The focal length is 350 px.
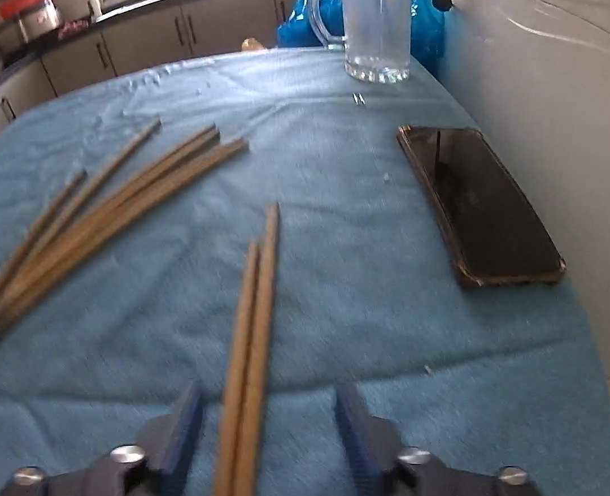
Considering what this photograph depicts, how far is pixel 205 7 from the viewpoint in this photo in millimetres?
1108

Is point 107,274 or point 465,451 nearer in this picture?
point 465,451

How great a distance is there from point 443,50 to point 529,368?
0.64m

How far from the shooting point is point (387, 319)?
16.6cm

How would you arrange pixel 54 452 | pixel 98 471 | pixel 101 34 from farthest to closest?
pixel 101 34
pixel 54 452
pixel 98 471

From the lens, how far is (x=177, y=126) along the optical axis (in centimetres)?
31.2

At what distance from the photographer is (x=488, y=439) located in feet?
0.39

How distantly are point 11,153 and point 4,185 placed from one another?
0.349ft

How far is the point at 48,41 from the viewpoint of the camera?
42.71 inches

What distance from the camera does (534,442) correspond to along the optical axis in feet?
0.38

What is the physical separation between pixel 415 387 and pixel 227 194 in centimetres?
17.0

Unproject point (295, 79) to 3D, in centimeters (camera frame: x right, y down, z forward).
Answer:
(-0.7, -20.0, 37.7)

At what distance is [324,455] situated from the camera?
0.12 meters

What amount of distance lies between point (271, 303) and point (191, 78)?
0.38m

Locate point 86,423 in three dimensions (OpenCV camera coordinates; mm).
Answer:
(-104, 81, 126)

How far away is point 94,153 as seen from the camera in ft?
0.98

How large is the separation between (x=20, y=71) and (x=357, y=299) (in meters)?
1.69

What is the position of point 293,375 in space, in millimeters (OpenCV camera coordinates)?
(-5, 56, 147)

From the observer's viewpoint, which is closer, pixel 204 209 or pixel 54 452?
pixel 54 452

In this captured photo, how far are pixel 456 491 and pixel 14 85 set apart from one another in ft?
5.64

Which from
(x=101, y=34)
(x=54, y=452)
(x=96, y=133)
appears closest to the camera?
(x=54, y=452)

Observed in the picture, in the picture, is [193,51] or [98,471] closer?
[98,471]

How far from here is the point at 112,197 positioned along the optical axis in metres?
0.23
